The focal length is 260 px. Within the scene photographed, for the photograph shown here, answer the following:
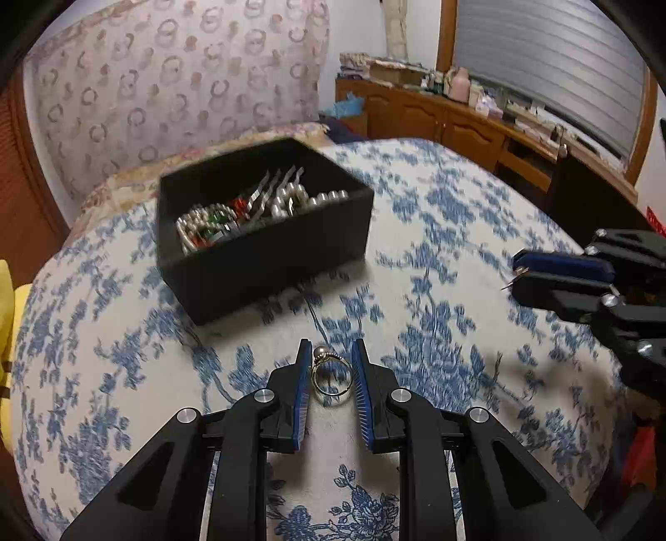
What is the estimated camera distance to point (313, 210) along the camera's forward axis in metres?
0.132

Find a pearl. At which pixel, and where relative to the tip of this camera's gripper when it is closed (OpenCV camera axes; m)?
(331, 375), offset (0.000, 0.014, 0.001)

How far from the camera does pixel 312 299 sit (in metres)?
0.163

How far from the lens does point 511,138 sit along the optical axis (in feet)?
2.799

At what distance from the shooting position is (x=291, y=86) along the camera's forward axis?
61.45 inches

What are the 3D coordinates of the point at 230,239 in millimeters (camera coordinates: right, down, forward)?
(-49, -21, 115)

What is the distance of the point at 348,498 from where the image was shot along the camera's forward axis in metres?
0.088

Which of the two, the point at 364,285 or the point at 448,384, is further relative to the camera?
the point at 364,285

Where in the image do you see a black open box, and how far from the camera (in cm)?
[267,250], 13.4 cm

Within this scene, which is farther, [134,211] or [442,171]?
[442,171]

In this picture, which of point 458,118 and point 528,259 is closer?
point 528,259

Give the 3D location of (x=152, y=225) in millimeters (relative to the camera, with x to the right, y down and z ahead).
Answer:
(-190, -60, 216)

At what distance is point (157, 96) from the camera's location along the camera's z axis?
1099mm

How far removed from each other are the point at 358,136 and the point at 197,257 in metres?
1.256

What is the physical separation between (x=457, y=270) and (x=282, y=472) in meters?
0.180

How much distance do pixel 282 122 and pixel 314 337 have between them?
215.0cm

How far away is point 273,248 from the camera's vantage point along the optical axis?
13.5cm

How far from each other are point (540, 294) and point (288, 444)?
0.377 ft

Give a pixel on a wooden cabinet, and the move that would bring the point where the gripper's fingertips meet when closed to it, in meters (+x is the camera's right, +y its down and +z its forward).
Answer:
[450, 125], offset (0.647, -0.904, 0.977)

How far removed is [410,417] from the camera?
67 millimetres

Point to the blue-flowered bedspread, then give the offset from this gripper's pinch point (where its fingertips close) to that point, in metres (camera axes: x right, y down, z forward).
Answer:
(437, 266), offset (0.081, -0.047, 0.054)
